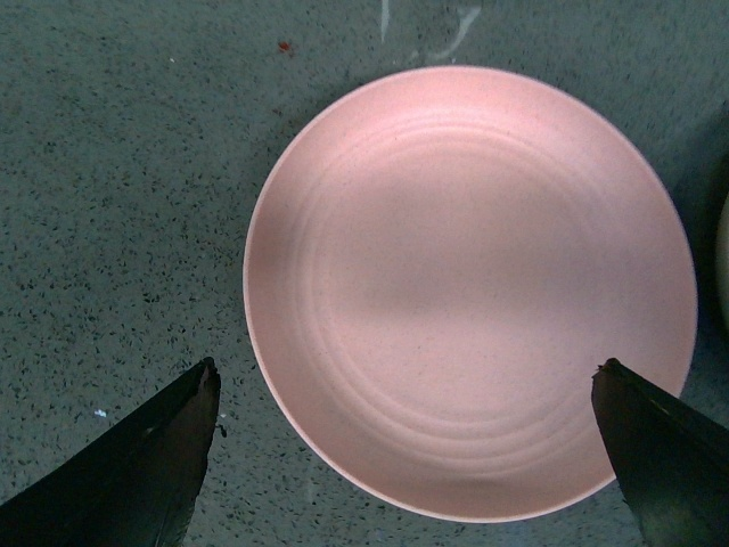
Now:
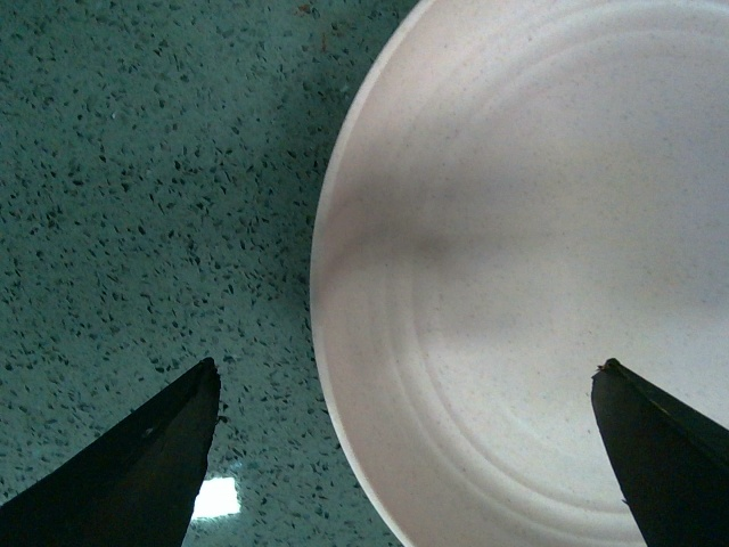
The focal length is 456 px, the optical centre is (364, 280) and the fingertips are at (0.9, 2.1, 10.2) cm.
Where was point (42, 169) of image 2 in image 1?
[107, 174]
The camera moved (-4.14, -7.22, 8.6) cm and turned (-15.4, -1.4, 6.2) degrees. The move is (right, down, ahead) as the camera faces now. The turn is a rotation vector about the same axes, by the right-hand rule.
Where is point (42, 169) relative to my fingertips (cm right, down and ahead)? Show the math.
Match in image 1: (107, 174)
Lens distortion: small
Without the rotation = (107, 174) rotated by (15.4, 1.4, -6.2) degrees = (80, 67)
Shift in y = 67 - 169 = -102 px
Pixels from centre = 67 - 280 = -213 px
Depth = (focal length * move down - pixels from centre * move ahead) / shift = (456 * (-7.22) - (-213) * 8.6) / (-102) = (-3292.32 - (-1831.8)) / (-102) = -1460.52 / (-102) = 14.3 cm
Right of the camera = (x - centre x) * depth / focal length = (42 - 364) * 14.3 / 456 = -10.1 cm
Down from the camera = (y - centre y) * depth / focal length = (169 - 280) * 14.3 / 456 = -3.5 cm
Offset = (right, down, depth) - fingertips = (-10.1, -3.5, 14.3) - (0.9, 2.1, 10.2) = (-11.0, -5.6, 4.1) cm
Between the fingers? no
